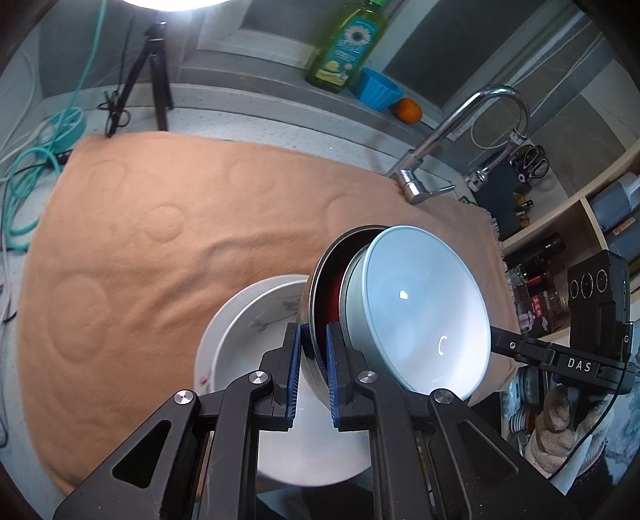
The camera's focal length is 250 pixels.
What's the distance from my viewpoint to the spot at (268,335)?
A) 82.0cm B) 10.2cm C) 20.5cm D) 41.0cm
C
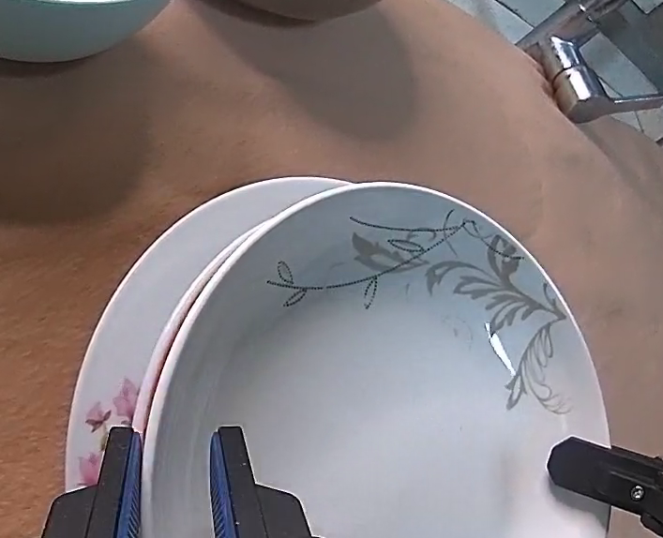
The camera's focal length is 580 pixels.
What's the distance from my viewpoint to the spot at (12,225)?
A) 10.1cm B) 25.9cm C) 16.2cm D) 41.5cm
C
